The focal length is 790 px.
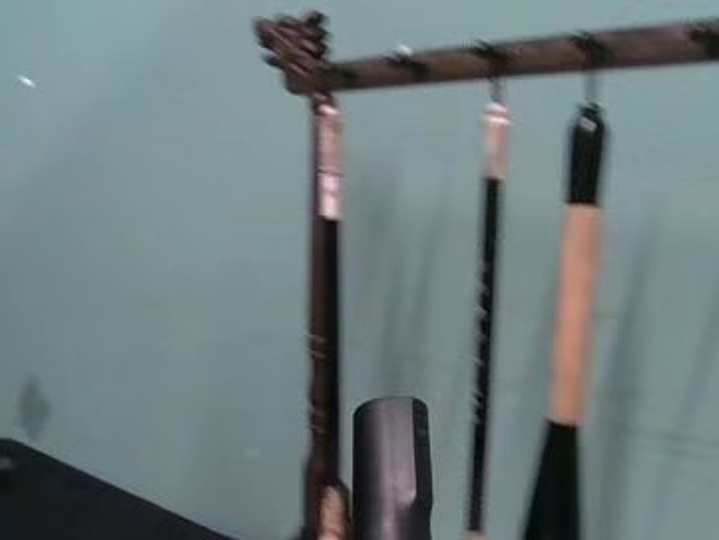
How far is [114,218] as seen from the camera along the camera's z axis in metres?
0.677

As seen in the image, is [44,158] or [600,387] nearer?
[600,387]

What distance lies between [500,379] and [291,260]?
0.590ft

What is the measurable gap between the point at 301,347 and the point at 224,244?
0.104 m

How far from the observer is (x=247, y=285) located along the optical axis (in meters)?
0.591

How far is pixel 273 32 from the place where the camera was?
1.358 ft

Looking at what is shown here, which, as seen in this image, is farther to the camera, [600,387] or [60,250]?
[60,250]

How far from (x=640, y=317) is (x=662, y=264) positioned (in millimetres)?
30

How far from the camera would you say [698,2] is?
38.6 cm

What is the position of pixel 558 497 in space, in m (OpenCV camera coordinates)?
(0.078, 0.089, 0.300)

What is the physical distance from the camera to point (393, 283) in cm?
50.6

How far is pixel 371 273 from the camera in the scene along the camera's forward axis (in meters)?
0.517

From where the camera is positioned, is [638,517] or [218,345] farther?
[218,345]

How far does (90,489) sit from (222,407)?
0.624 ft

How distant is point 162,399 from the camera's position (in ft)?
2.184

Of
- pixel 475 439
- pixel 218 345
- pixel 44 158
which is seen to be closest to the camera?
pixel 475 439

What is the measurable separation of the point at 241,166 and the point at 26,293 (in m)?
0.321

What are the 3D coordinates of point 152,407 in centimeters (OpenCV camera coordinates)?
(-18.0, 12.0, 67.4)

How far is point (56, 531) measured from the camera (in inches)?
24.70

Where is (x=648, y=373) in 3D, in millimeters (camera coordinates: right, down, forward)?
(151, 54, 406)

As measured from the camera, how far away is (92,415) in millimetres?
731

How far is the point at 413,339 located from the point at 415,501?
0.340 m

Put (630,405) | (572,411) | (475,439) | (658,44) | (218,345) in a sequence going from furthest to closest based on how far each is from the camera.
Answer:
(218,345) → (630,405) → (475,439) → (572,411) → (658,44)
